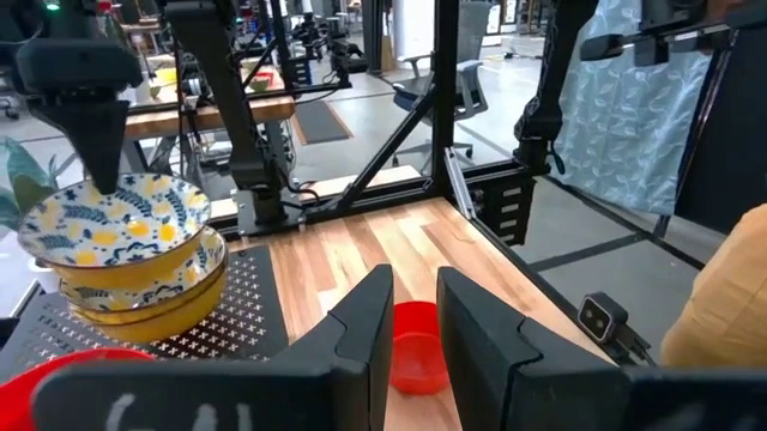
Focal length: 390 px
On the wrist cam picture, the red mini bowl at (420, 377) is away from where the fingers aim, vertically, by 0.258 metres down.
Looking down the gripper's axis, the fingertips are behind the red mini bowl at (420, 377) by 0.249 metres.
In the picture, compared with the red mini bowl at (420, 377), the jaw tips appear higher.
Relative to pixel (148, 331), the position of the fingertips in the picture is higher.
